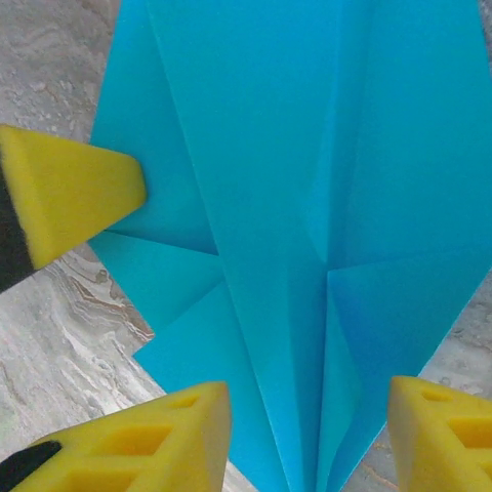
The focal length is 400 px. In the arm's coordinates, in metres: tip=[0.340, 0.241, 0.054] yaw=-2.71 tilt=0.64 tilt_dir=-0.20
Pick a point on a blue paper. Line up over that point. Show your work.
Blue paper: pixel (318, 231)
Spot straight below the gripper: (342, 371)
Gap right in the picture ≈ -0.004 m
Gap up in the picture ≈ 0.038 m
Picture right, in the arm's axes = (cos(yaw), sin(yaw)) = (cos(-2.71), sin(-2.71)) = (-0.908, -0.418)
Picture up, in the arm's axes = (-sin(yaw), cos(yaw)) = (0.418, -0.908)
Move = gap right · picture right + gap up · picture up = -0.004 · (-0.908, -0.418) + 0.038 · (0.418, -0.908) = (0.020, -0.033) m
New position = tip + move = (0.340, 0.241) + (0.020, -0.033) = (0.360, 0.208) m
Length of the move = √(0.020² + (-0.033)²) = 0.039 m
Lined up before the move (within 0.02 m)? 0.039 ≥ 0.02, so no
